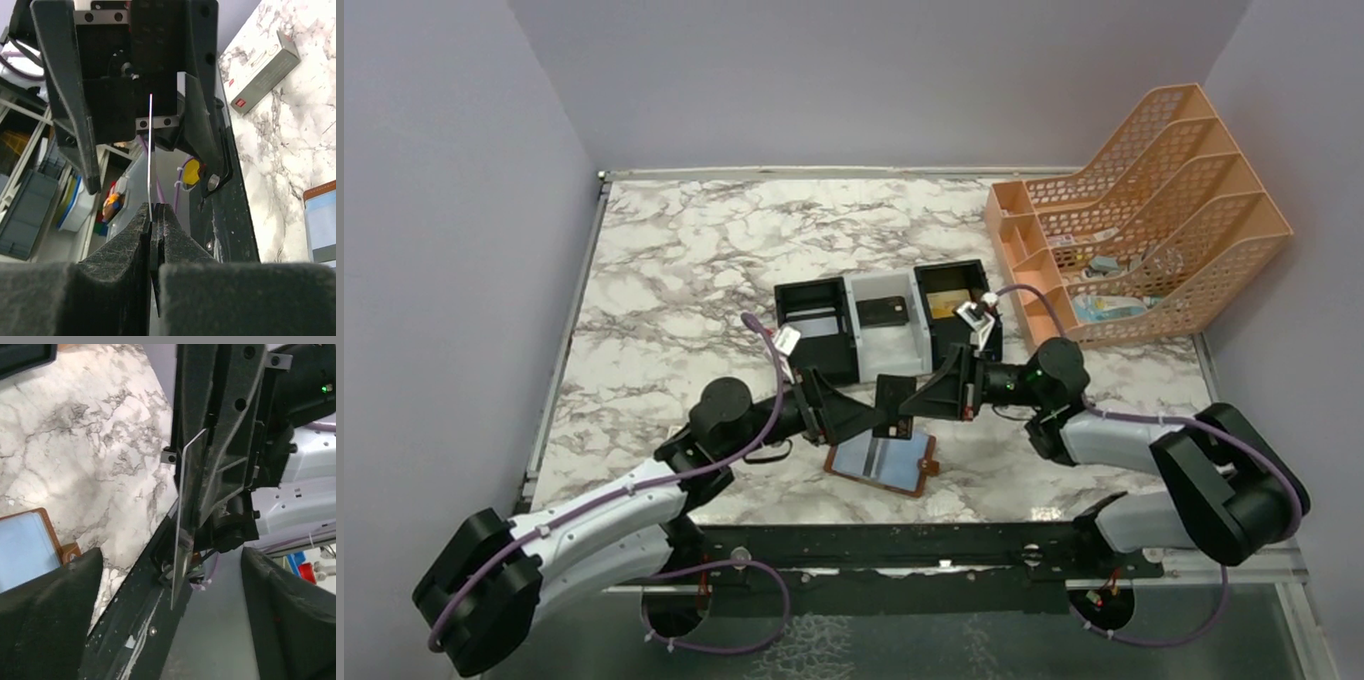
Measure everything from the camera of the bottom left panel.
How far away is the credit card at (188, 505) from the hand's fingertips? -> Something like 0.033 m.
